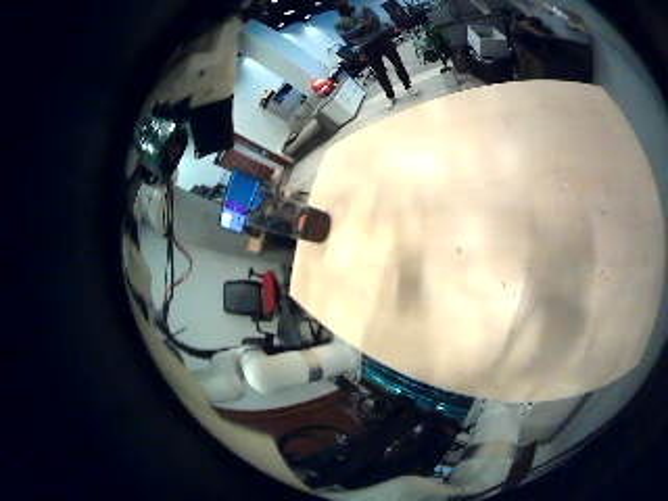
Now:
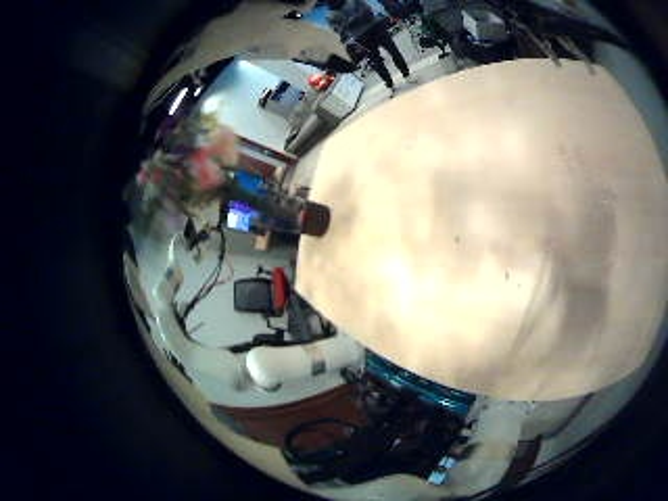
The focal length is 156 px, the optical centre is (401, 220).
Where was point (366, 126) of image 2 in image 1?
[368, 136]
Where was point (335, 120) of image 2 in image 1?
[334, 126]
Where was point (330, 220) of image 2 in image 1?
[330, 227]
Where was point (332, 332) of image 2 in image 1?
[327, 339]
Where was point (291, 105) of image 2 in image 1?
[291, 108]
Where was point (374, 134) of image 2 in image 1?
[376, 146]
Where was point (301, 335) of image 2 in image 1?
[291, 340]
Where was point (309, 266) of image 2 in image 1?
[306, 271]
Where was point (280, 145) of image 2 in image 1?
[278, 147]
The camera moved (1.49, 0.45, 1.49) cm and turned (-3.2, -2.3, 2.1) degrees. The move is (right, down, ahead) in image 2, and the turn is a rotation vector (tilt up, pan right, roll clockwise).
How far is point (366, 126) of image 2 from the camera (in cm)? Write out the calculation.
Same point in image 1: (368, 136)
Lens distortion: too large to triangulate
Depth ≈ 51.7 cm
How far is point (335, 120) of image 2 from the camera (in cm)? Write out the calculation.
Same point in image 1: (334, 126)
Lens distortion: too large to triangulate
Depth ≈ 245.7 cm
